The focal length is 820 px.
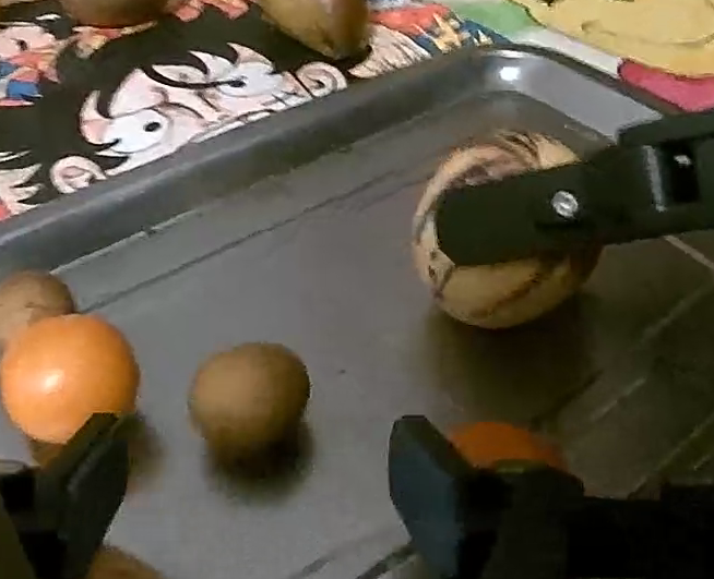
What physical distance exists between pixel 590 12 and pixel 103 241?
0.946 feet

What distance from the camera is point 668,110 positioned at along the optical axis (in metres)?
0.288

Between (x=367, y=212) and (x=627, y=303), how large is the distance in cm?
9.1

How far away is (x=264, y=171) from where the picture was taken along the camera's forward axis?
0.928 feet

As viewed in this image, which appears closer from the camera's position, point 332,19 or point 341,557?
point 341,557

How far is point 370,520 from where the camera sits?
18.7cm

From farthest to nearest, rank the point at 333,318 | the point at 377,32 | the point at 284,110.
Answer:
1. the point at 377,32
2. the point at 284,110
3. the point at 333,318

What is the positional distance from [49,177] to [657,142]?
233 millimetres

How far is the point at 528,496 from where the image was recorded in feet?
0.323

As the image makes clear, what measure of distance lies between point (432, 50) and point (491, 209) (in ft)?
0.681

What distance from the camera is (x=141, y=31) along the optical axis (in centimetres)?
37.6

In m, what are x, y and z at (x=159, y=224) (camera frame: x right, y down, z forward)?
(-0.066, -0.022, 0.264)

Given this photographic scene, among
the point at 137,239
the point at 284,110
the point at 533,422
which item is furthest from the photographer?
the point at 284,110

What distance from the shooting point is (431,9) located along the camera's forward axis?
0.381 m

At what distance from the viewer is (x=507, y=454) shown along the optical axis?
16.2 centimetres

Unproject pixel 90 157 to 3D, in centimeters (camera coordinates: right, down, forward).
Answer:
(-10.3, -5.1, 29.8)

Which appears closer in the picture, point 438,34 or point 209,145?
point 209,145

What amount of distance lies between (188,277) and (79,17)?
0.646 feet

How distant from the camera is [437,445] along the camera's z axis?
0.129 metres

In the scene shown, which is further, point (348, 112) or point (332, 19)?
point (332, 19)

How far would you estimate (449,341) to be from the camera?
22.9 centimetres

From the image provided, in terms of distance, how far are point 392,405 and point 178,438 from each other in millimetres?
56

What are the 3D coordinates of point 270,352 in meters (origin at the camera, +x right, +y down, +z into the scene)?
(-0.021, 0.015, 0.194)
